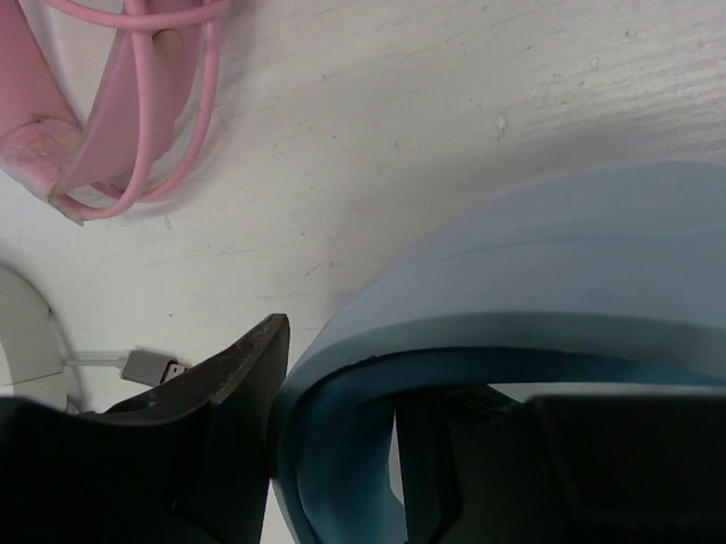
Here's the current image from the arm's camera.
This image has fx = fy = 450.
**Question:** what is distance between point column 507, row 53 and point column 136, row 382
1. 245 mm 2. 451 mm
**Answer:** 1

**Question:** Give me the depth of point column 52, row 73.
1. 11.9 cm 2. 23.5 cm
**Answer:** 2

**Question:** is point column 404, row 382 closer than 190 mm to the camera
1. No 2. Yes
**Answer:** 2

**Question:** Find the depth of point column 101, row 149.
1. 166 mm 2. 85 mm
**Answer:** 1

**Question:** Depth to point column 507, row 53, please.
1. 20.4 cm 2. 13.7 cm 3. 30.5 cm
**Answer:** 2

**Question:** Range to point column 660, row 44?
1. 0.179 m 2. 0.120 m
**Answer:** 2

